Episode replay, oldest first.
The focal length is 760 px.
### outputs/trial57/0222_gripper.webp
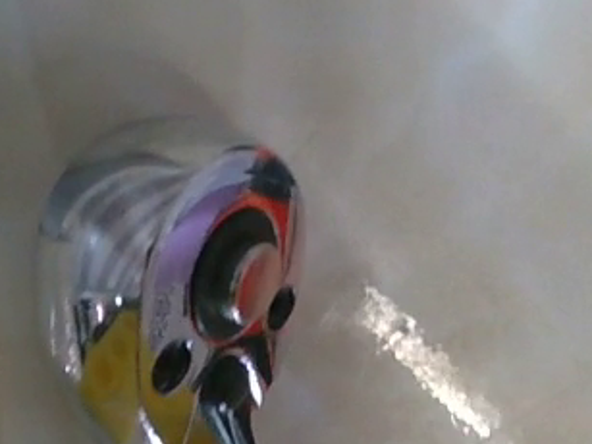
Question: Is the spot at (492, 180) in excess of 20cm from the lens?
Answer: No

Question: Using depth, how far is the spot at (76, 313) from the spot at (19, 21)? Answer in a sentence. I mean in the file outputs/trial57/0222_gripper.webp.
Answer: My estimate is 3.3cm.

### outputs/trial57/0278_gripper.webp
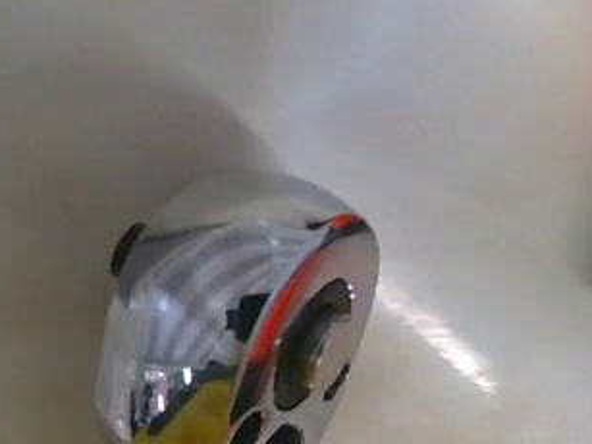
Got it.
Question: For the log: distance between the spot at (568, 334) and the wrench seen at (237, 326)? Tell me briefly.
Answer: Just about 5.6cm.

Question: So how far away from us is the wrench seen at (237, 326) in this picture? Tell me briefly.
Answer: Roughly 6.8cm from the viewpoint.

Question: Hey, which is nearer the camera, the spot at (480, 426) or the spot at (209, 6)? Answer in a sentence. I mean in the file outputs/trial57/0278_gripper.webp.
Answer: The spot at (209, 6) sits closer.

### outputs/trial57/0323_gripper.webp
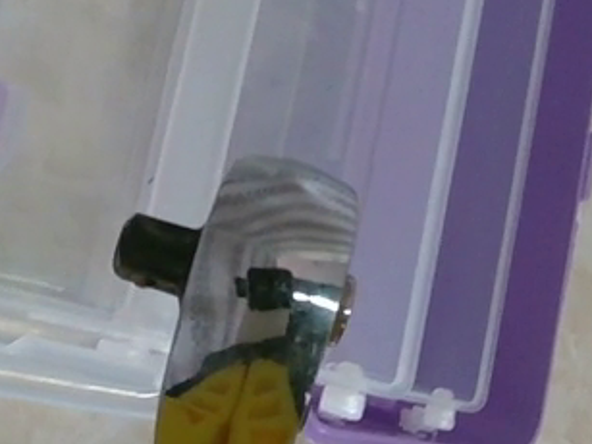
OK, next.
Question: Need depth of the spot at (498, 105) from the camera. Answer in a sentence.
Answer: It's about 25.9cm away.

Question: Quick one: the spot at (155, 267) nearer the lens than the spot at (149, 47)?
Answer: Yes

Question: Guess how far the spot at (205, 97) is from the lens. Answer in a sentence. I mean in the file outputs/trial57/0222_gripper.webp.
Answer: I'd estimate 8.5cm.

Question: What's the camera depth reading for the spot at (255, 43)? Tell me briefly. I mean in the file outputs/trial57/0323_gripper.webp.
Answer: 28.4cm or so.

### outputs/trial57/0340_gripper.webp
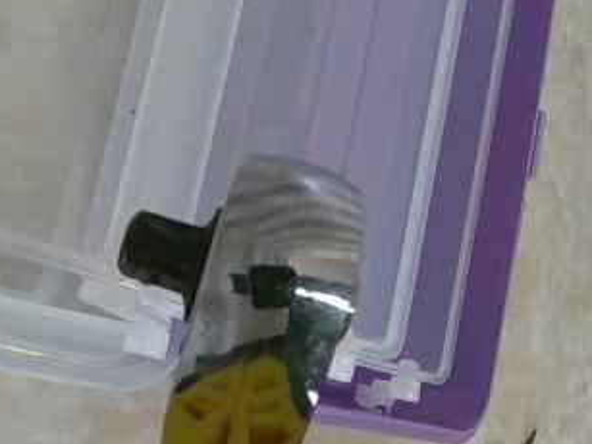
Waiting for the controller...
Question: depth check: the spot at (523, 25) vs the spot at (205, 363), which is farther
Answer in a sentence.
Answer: The spot at (523, 25) sits farther back.

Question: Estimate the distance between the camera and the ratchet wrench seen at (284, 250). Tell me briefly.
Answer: Maybe 7.2cm.

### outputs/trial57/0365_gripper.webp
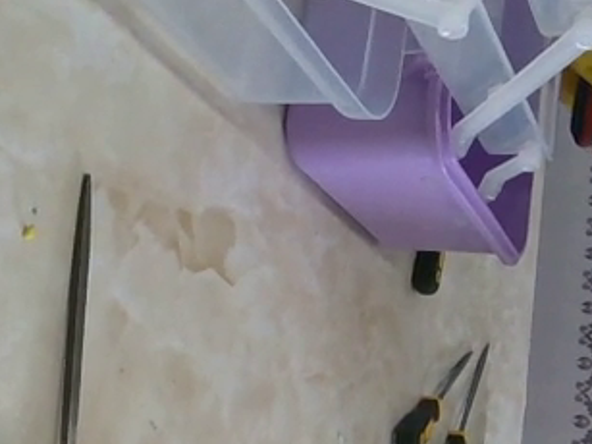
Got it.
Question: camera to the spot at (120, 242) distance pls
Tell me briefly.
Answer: 23.7cm, roughly.

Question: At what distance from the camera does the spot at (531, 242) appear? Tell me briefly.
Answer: 79.5cm, roughly.

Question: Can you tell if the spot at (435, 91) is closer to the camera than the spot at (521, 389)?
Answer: Yes

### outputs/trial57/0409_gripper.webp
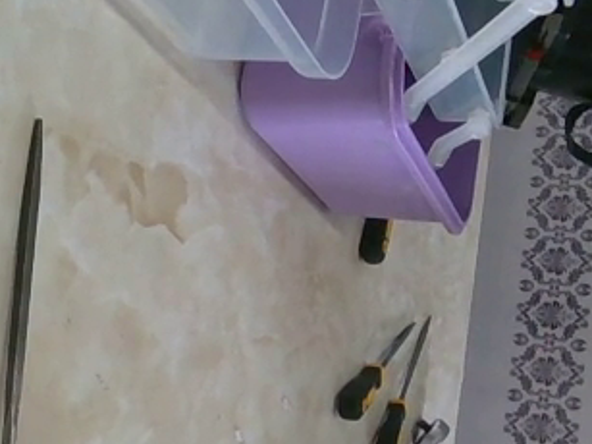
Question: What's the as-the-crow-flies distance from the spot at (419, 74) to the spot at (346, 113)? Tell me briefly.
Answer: Roughly 3.0cm.

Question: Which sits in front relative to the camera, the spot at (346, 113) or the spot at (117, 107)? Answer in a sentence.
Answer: It looks like the spot at (117, 107) is nearer.

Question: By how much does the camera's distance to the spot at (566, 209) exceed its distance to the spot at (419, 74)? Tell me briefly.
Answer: Estimated 56.9cm.

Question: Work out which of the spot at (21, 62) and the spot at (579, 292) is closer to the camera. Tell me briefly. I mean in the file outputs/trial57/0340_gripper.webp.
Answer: The spot at (21, 62), I think.

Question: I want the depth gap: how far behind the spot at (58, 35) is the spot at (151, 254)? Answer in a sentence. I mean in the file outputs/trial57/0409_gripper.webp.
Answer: Depth difference is 4.9cm.

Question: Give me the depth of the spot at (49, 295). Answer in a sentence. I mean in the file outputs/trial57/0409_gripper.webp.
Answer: It's roughly 22.3cm from the lens.

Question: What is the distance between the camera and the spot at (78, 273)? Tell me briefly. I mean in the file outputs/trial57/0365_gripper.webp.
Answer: Close to 21.6cm.

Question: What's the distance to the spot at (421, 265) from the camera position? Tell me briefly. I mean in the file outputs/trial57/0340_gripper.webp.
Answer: Somewhere near 23.8cm.

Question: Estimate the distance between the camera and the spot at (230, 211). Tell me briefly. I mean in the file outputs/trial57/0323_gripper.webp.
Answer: Somewhere near 7.4cm.

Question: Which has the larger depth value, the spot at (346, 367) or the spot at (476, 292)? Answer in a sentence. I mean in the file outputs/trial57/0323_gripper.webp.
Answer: The spot at (476, 292) is farther.

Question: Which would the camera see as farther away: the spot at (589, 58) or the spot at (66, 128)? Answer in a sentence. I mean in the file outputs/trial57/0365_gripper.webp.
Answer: I'd go with the spot at (589, 58).

